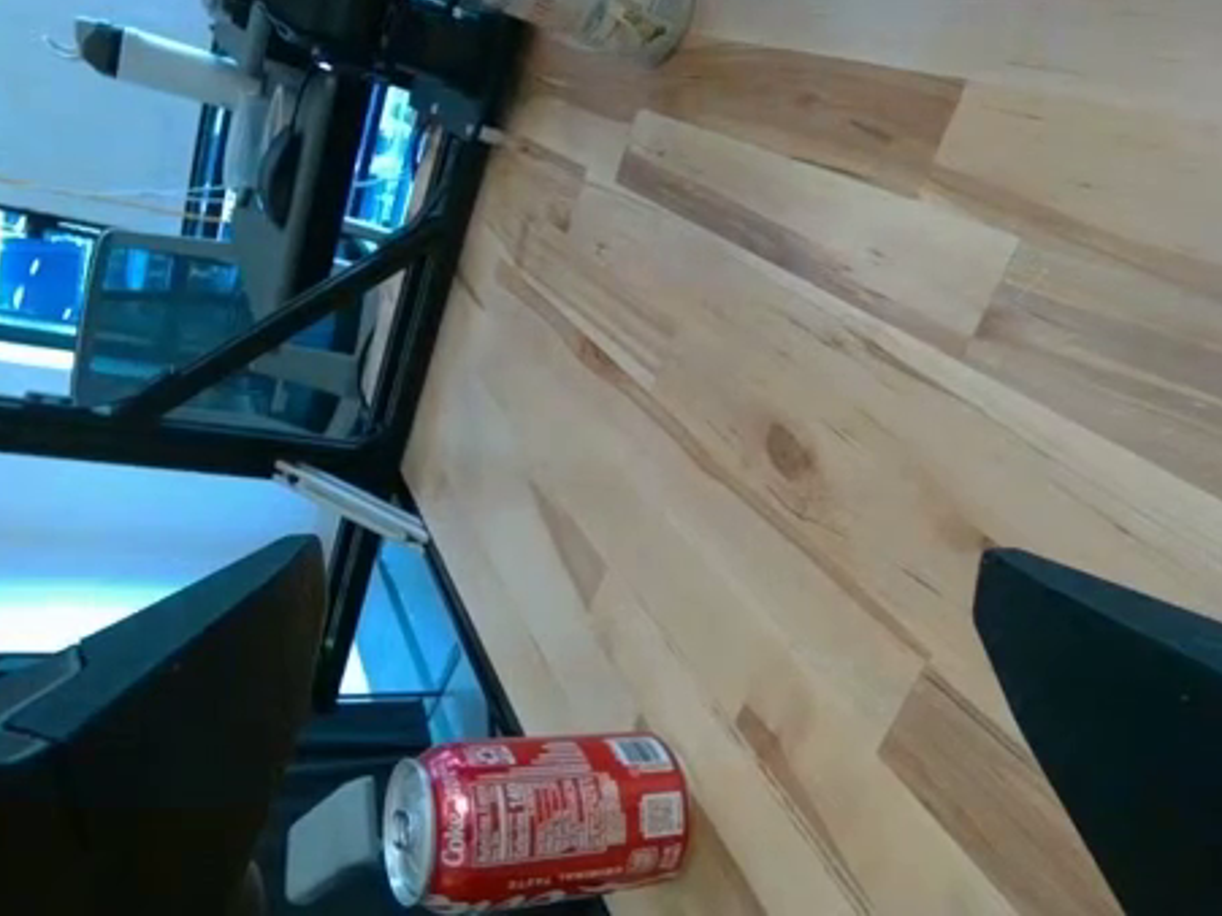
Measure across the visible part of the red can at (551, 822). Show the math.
True size ≈ 13.0 cm
Edges: (382, 831), (685, 816)
Size in pixels = √((685 - 382)² + (831 - 816)²) = 303 px
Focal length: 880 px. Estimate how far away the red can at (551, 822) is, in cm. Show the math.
Distance from the camera = focal length · true size / size in pixels = 880 · 13.0 / 303 = 37.8 cm
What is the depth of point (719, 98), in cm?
43.9
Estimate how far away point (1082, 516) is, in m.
0.254
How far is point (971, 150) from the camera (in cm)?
30.4
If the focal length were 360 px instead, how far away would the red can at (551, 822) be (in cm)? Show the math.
Distance from the camera = focal length · true size / size in pixels = 360 · 13.0 / 303 = 15.4 cm
